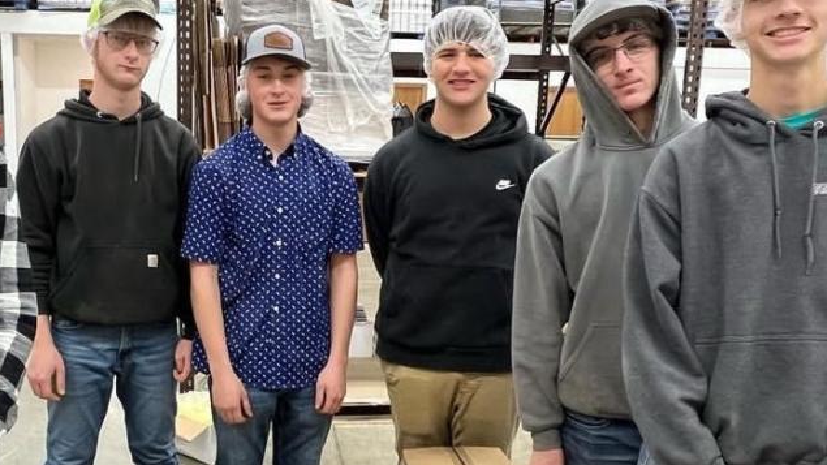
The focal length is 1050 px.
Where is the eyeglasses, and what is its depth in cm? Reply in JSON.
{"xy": [625, 47], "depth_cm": 195.9}
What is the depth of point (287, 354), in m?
2.321
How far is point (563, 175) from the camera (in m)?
2.008
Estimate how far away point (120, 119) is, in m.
2.442
